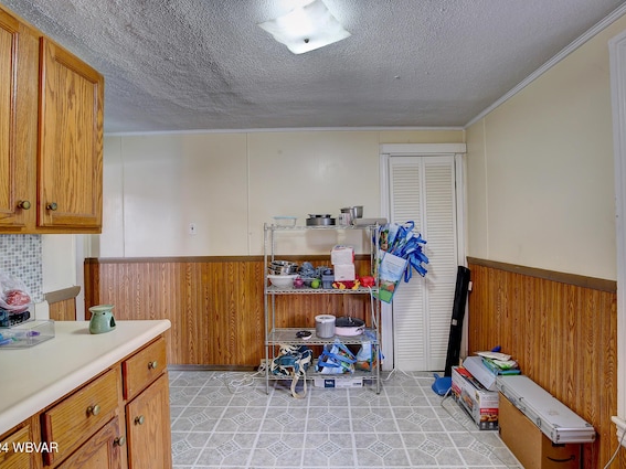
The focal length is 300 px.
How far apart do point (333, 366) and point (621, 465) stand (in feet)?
5.28

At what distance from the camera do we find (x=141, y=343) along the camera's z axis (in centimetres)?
122

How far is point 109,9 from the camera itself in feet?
4.15

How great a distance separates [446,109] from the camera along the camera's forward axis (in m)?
2.27

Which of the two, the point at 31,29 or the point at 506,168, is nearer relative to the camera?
the point at 31,29

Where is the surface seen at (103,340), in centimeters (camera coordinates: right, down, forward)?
(-82, 41, 119)

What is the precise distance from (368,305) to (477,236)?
1.09 metres

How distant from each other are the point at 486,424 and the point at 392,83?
2.20 m

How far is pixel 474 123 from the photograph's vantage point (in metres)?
2.47

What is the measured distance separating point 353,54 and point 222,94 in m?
0.94

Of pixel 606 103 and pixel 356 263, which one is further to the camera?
pixel 356 263

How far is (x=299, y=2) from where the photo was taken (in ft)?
3.99

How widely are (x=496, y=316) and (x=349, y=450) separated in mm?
1401

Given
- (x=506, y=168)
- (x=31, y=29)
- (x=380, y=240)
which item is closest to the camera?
(x=31, y=29)

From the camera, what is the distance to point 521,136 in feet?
6.14

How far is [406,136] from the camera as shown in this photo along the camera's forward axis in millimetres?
2656

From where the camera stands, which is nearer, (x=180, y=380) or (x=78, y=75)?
(x=78, y=75)

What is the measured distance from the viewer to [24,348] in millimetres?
1138

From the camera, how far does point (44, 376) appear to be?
0.90 meters

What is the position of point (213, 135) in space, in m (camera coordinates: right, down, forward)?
(-0.89, -0.90, 2.73)

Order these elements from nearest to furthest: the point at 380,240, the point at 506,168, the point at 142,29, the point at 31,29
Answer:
the point at 31,29 < the point at 142,29 < the point at 506,168 < the point at 380,240

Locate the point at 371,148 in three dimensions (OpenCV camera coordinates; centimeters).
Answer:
(53, -77, 267)

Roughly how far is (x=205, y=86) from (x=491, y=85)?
71.8 inches
